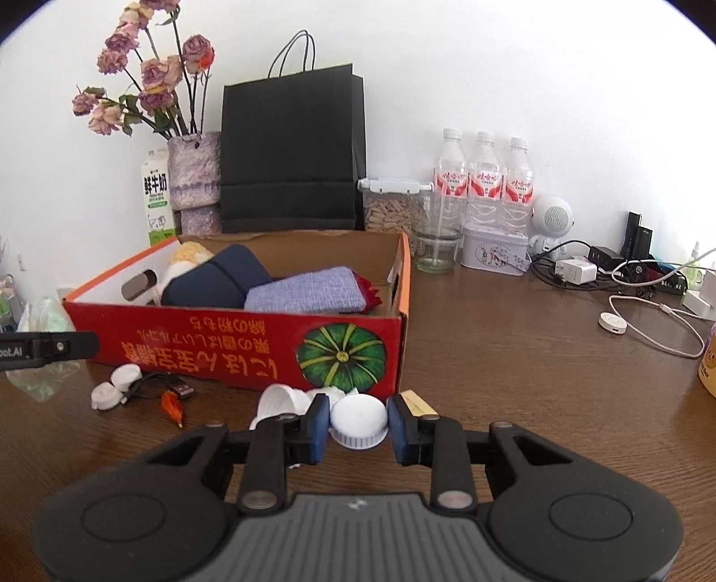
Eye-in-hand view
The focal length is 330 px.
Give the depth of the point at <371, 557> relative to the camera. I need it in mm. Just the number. 41
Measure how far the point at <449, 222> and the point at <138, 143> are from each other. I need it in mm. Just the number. 787
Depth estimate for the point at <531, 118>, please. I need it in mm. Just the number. 475
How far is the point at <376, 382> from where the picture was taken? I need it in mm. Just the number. 222
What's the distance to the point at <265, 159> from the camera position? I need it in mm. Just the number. 506
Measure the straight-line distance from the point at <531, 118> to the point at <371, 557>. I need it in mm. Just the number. 684
